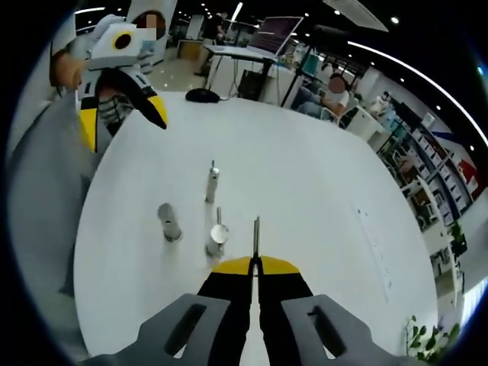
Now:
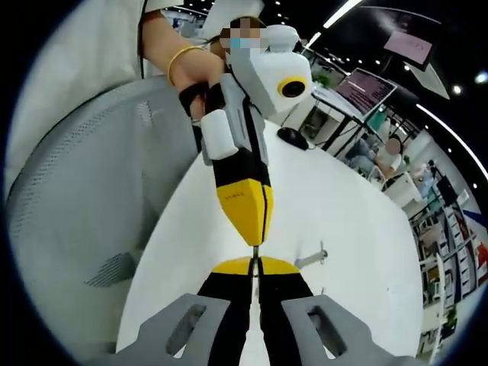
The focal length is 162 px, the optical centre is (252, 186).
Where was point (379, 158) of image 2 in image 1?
[327, 100]
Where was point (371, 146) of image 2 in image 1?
[316, 92]
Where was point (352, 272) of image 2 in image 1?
[294, 198]
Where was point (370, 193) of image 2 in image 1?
[309, 126]
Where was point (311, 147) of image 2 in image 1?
[225, 98]
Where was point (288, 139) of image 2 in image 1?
[198, 98]
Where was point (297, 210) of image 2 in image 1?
[205, 152]
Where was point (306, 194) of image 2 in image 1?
[216, 137]
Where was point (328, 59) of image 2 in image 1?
[254, 25]
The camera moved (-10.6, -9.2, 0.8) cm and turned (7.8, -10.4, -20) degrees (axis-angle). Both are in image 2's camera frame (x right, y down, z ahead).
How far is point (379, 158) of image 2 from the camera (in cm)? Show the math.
In image 1: (327, 100)
Lens distortion: too large to triangulate
Depth by eye ≈ 161.6 cm
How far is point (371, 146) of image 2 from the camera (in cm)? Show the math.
In image 1: (316, 92)
Lens distortion: too large to triangulate
Depth by eye ≈ 218.2 cm
